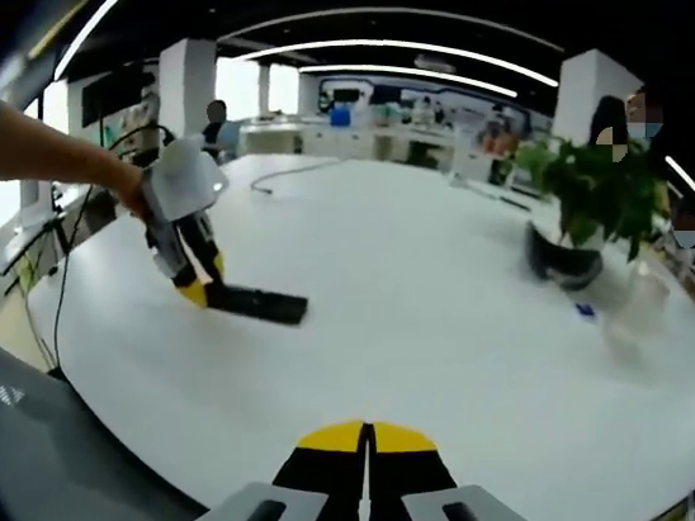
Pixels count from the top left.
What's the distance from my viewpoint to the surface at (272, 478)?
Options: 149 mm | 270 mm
149 mm
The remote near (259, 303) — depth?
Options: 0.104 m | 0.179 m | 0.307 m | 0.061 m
0.307 m
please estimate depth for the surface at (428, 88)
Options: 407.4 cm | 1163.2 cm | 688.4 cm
407.4 cm
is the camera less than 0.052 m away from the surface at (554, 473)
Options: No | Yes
No
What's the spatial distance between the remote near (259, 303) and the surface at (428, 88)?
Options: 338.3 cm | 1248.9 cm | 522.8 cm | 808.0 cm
522.8 cm
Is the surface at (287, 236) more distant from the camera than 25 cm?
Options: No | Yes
Yes
